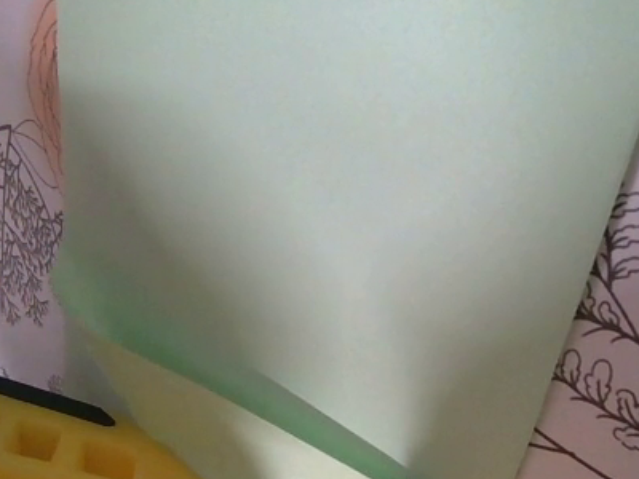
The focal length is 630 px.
Prompt: distance camera the spot at pixel [56, 29]
Give it in millimeters. Digits only.
Response: 118

Prompt: Depth reading at the pale mint-green square paper sheet at [361, 149]? Give it in millimeters. Digits only.
Response: 83

Prompt: Which object lies further away from the lens, the spot at pixel [475, 130] or the spot at pixel [171, 455]?
Response: spot at pixel [171, 455]

